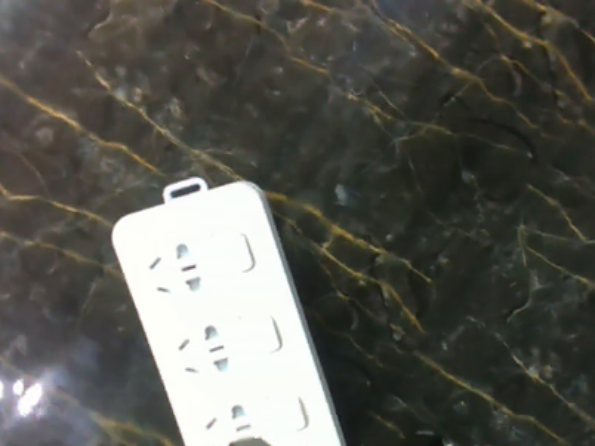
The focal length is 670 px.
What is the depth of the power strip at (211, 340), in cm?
32.4
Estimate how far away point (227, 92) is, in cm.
33.9
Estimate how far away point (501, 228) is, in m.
0.351
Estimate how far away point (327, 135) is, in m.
0.343
